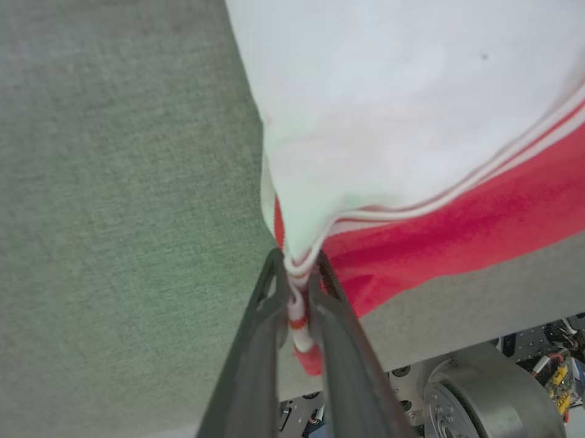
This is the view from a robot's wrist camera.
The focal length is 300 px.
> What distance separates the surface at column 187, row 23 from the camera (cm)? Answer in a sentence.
The estimated depth of the surface at column 187, row 23 from the camera is 8.1 cm.
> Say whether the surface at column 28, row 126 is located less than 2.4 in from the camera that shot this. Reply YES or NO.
NO
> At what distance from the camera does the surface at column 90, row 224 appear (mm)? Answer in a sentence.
The camera is separated from the surface at column 90, row 224 by 106 mm.
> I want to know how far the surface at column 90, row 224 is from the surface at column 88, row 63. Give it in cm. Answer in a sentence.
The distance of the surface at column 90, row 224 from the surface at column 88, row 63 is about 5.3 cm.
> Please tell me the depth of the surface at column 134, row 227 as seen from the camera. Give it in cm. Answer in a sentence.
The range from the camera to the surface at column 134, row 227 is 10.9 cm.
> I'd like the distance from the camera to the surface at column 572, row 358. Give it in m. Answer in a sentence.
The surface at column 572, row 358 has a depth from the camera of 0.501 m.
